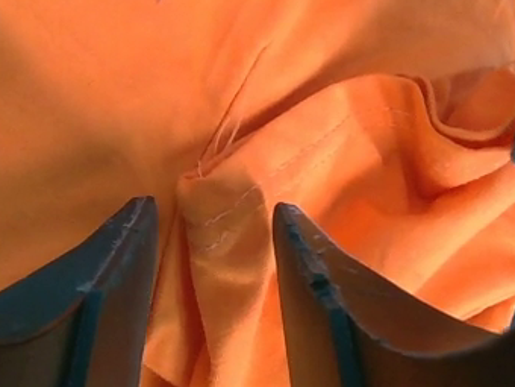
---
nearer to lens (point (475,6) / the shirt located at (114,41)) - The shirt located at (114,41).
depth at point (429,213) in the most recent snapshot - 187 mm.
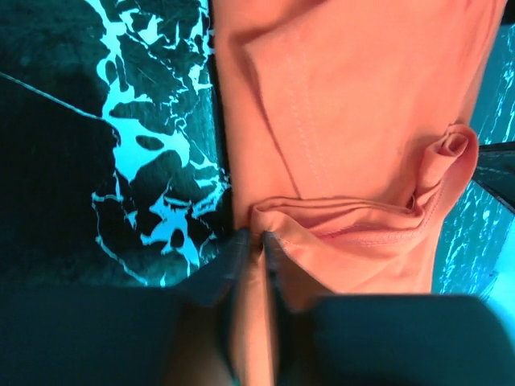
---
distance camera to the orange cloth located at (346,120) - 150 mm.
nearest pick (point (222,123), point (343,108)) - Point (222,123).
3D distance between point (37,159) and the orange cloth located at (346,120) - 125 mm.
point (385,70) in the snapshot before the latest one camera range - 183 mm.
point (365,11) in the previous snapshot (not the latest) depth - 174 mm.
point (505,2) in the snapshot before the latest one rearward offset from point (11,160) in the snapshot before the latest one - 89 mm.
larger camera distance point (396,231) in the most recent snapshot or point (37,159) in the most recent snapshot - Point (396,231) in the most recent snapshot.
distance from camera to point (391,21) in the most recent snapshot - 143 mm.
